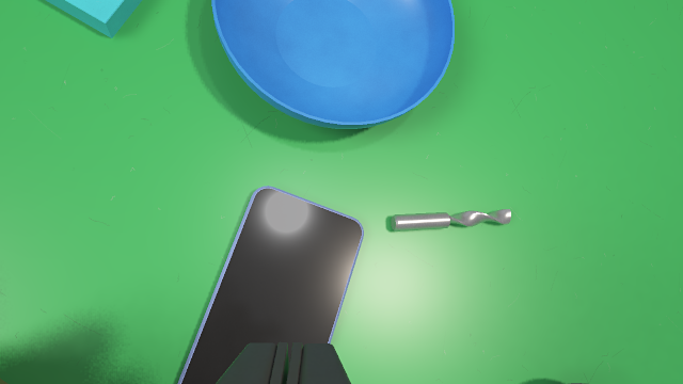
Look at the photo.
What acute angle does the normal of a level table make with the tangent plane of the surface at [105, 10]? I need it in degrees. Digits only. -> 90
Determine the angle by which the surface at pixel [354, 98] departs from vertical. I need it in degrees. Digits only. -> 66
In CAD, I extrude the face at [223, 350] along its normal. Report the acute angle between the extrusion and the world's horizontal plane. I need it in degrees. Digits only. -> 90
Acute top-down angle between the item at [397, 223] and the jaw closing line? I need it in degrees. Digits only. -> 6
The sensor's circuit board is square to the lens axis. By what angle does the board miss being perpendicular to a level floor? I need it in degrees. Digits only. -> 71
